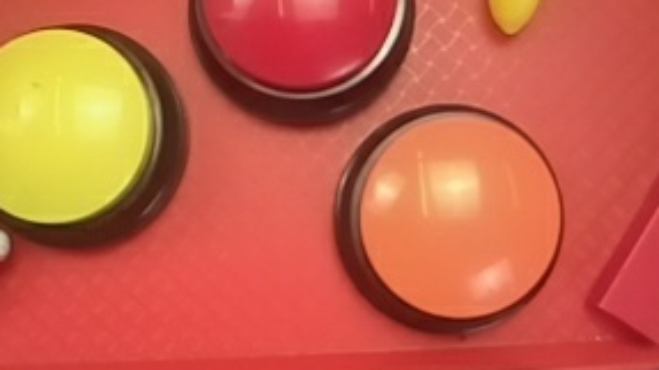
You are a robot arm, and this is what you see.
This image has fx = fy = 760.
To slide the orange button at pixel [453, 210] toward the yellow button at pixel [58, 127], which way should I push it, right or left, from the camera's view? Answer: left
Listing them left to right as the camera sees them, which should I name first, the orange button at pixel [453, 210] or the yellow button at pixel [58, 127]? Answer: the yellow button
